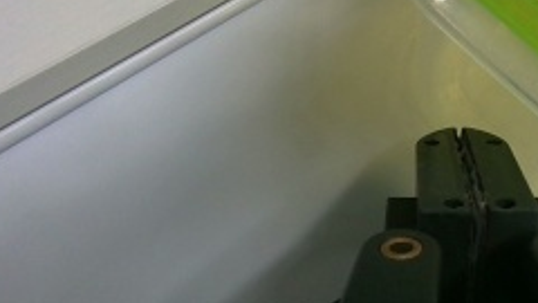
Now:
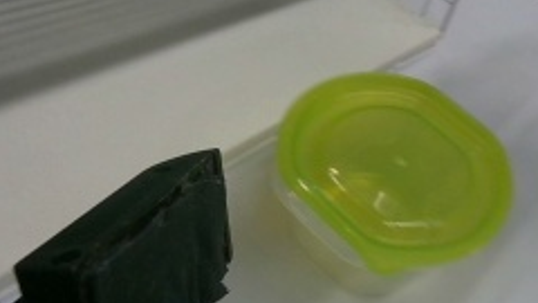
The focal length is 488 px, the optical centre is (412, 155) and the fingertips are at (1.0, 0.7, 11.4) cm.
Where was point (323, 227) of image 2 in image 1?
[526, 66]
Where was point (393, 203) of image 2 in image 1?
out of view
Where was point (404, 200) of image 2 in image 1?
out of view
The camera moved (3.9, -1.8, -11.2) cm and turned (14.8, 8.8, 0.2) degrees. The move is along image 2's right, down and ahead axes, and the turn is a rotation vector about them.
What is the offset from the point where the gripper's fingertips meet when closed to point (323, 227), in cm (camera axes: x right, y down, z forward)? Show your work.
Match in image 1: (526, 66)
Lens distortion: small
With the camera's turn undone = (526, 66) rotated by (-14.8, -8.8, -0.2) degrees = (448, 194)
Disparity in x = 448 − 323 = 125 px
Pixels from centre = 448 − 412 = 36 px
Depth = (focal length × move right − pixels from centre × move ahead) / disparity = (488 × 3.9 − 36 × (-11.2)) / 125 = (1903.2 − (-403.2)) / 125 = 2306.4 / 125 = 18.5 cm
Right of the camera = (x − centre x) × depth / focal length = (323 − 412) × 18.5 / 488 = -3.4 cm
Down from the camera = (y − centre y) × depth / focal length = (227 − 155) × 18.5 / 488 = 2.7 cm
Offset = (right, down, depth) − fingertips = (-3.4, 2.7, 18.5) − (1.0, 0.7, 11.4) = (-4.4, 2.0, 7.1) cm
Between the fingers? no
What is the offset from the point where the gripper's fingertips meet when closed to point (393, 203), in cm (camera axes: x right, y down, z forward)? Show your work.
Match in image 1: out of view, so can't triangulate
Depth ≈ 20.0 cm
Right of the camera = (x − centre x) × depth / focal length = (393 − 412) × 20.0 / 488 = -0.8 cm
Down from the camera = (y − centre y) × depth / focal length = (203 − 155) × 20.0 / 488 = 2.0 cm
Offset = (right, down, depth) − fingertips = (-0.8, 2.0, 20.0) − (1.0, 0.7, 11.4) = (-1.8, 1.3, 8.6) cm
Between the fingers? no
